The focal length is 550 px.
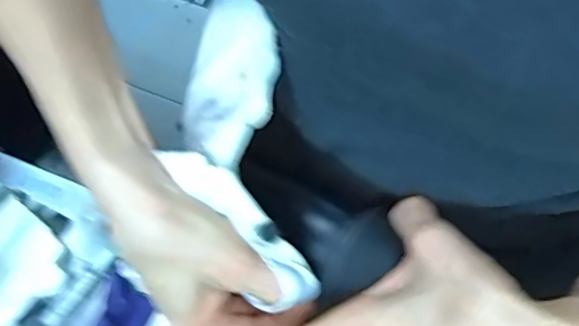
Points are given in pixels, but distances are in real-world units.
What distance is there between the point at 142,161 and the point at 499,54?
0.568ft

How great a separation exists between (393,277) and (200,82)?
0.167m

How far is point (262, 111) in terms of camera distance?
11.72 inches

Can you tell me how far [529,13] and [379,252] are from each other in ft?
0.480

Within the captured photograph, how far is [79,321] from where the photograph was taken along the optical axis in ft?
1.719

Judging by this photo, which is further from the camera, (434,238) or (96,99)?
(96,99)

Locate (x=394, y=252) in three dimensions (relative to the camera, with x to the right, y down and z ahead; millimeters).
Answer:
(54, 46, 277)

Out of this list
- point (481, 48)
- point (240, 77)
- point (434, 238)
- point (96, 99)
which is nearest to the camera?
point (481, 48)

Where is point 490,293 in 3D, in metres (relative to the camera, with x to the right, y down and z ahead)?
(0.087, 0.056, 0.230)

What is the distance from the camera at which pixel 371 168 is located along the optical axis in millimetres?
310

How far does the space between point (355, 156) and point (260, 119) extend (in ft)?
0.190

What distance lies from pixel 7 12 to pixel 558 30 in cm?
24.2

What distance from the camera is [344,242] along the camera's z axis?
29.4 cm

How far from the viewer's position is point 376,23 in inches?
7.91

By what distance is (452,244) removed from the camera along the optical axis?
9.75 inches

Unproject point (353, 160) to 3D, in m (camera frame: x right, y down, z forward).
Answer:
(0.037, -0.001, 0.314)

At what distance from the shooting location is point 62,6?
284 millimetres

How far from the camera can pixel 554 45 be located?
6.80 inches

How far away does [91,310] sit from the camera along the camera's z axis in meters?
0.527

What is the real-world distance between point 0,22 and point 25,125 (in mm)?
860

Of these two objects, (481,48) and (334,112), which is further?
(334,112)

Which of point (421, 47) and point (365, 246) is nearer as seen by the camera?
point (421, 47)

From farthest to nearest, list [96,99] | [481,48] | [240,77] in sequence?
[240,77]
[96,99]
[481,48]
